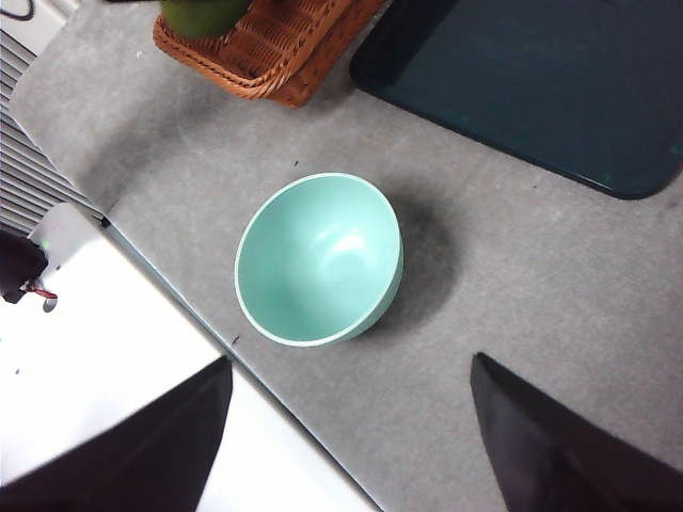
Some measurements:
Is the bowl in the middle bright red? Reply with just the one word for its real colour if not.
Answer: Mint
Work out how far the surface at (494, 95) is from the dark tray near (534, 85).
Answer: approx. 2.8 cm
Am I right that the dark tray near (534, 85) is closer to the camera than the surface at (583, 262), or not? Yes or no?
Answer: no
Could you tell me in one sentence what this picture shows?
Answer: A gripper's two dark fingers point toward an empty bowl on a grey surface, with part of a woven basket and a dark tray near the top.
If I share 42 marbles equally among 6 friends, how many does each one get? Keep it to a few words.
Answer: Seven marbles each
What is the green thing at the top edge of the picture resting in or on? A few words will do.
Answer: A brown woven basket
